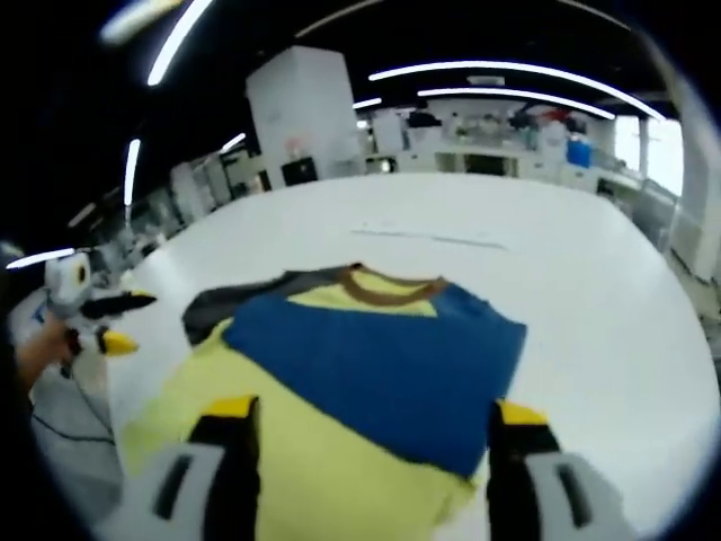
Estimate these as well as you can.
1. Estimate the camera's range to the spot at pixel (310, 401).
around 17.9 centimetres
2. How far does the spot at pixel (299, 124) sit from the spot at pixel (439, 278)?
around 301.2 centimetres
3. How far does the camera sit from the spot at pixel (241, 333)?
around 25.6 centimetres
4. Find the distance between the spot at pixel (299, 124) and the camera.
around 229.7 centimetres
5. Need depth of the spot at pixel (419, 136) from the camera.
around 195.0 centimetres
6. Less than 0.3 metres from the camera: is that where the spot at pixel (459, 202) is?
no
